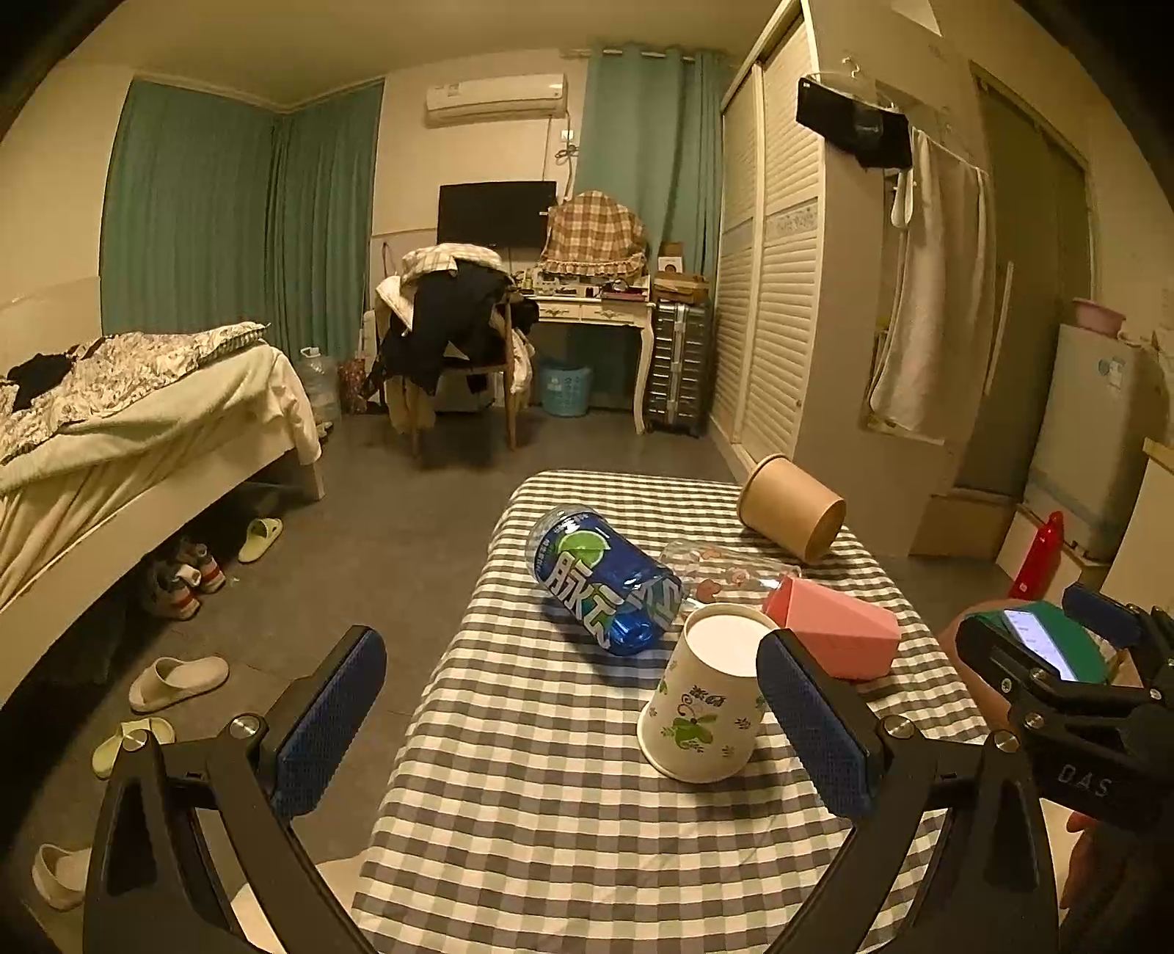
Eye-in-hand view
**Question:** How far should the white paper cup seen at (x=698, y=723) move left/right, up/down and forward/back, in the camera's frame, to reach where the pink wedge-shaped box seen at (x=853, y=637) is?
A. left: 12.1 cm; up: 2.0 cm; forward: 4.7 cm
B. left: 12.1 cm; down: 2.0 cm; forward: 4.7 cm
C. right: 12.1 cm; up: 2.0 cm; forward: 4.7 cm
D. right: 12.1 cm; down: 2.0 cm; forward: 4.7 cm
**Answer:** C.

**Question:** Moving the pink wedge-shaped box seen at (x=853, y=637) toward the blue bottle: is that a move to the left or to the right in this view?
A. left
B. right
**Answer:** A.

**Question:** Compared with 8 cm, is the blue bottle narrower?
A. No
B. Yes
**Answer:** B.

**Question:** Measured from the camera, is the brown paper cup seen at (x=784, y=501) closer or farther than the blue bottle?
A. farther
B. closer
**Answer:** A.

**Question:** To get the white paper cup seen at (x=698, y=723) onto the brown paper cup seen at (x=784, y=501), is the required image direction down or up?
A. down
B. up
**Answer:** B.

